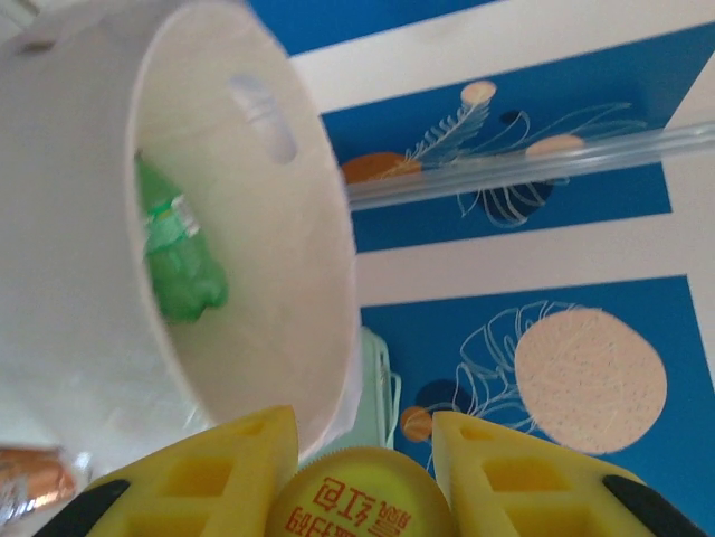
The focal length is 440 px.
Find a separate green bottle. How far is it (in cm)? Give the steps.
Position in the image: (190, 282)
Edge pixels: (162, 173), (198, 318)
Span in the image = sqrt((198 - 162)**2 + (318 - 173)**2) = 149 px
True span ~ 12.7 cm
Depth = focal length * true span / span in the image = 440 * 12.7 / 149 = 37.5 cm
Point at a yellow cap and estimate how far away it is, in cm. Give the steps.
Position in the image: (361, 491)
Edge pixels: (279, 492), (440, 492)
Span in the image = 440 - 279 = 161 px
True span ~ 2.7 cm
Depth = focal length * true span / span in the image = 440 * 2.7 / 161 = 7.4 cm
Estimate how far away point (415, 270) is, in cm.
87.6
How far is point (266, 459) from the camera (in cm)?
7.4
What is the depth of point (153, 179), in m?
0.357
